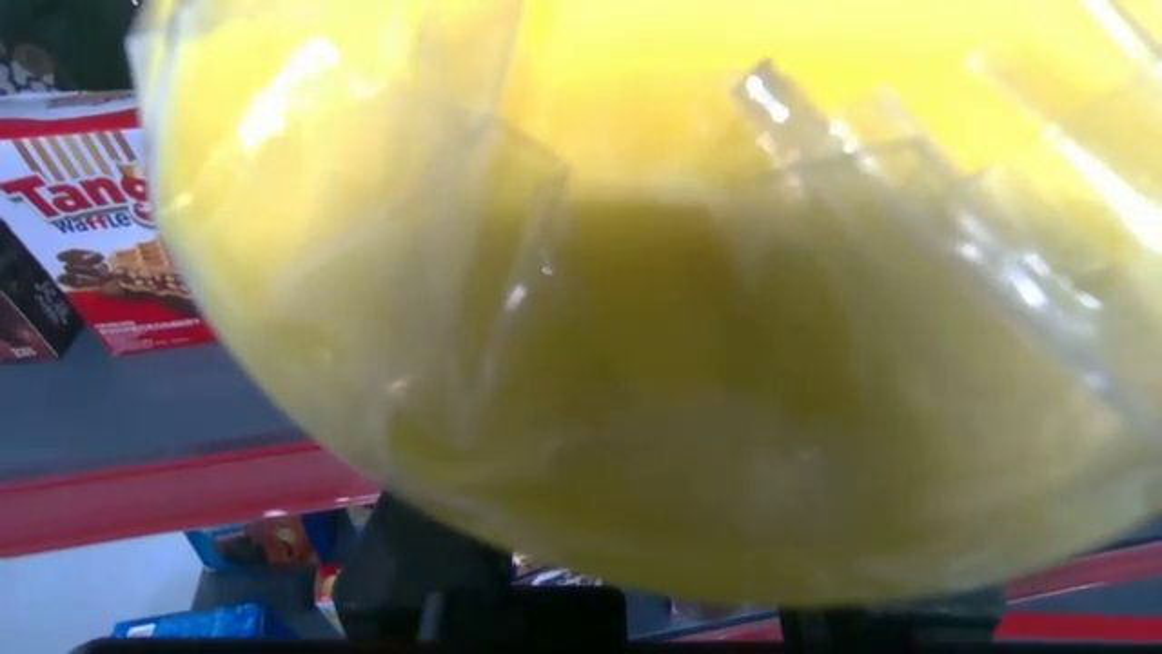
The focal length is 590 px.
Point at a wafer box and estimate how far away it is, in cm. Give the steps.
Position in the image: (75, 193)
Opposite edges: (45, 94), (132, 351)
Size in pixels = √((132 − 45)² + (351 − 94)²) = 271 px
True size ≈ 13.4 cm
Depth = focal length × true size ÷ size in pixels = 590 × 13.4 ÷ 271 = 29.2 cm
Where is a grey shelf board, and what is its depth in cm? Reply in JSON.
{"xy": [102, 411], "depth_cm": 30.6}
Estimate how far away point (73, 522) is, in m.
0.29
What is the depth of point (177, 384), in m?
0.32
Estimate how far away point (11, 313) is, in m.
0.31
